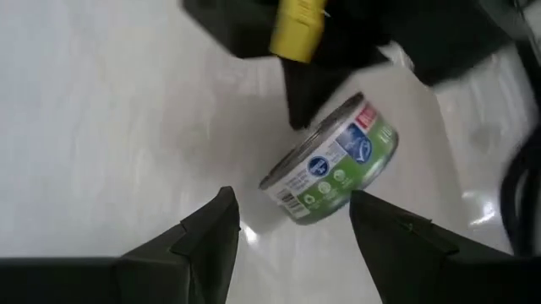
depth at the point at (251,95) = 23 centimeters
the point at (527,247) depth = 28 centimeters
the point at (477,226) depth from viewpoint = 26 centimeters
the point at (177,35) depth from viewpoint = 22 centimeters
the point at (264,281) camera depth = 18 centimeters
the point at (44,154) depth (from camera) = 16 centimeters
